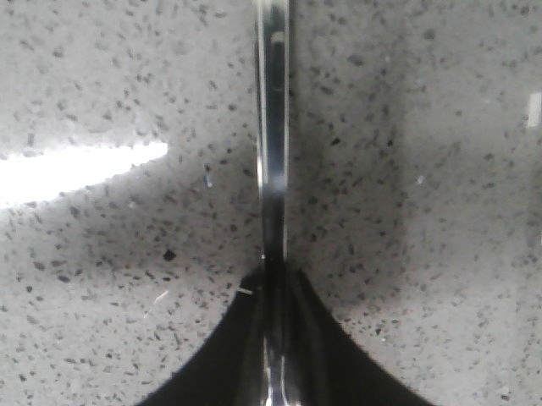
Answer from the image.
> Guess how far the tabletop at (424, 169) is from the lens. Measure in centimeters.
11.9
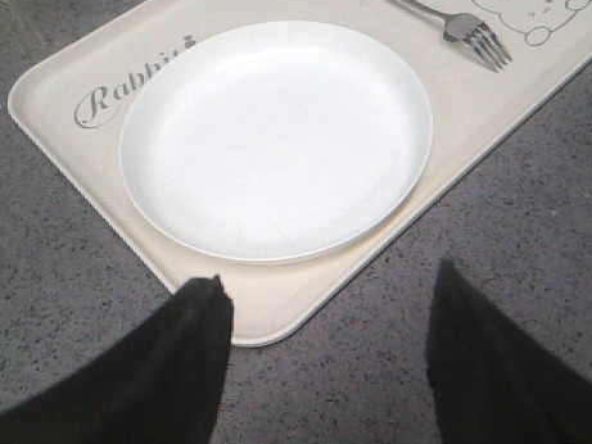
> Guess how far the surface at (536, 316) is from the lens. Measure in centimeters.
31.1
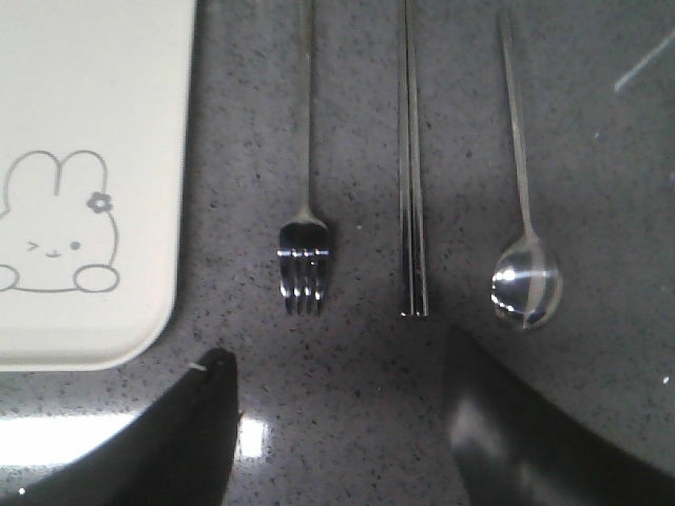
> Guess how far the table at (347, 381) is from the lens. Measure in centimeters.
25.3
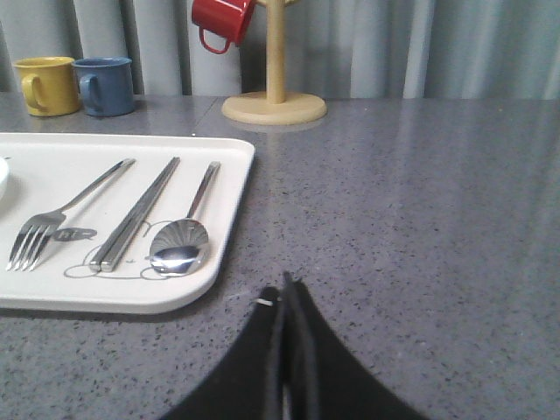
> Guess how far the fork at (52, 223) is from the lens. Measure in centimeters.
29.8
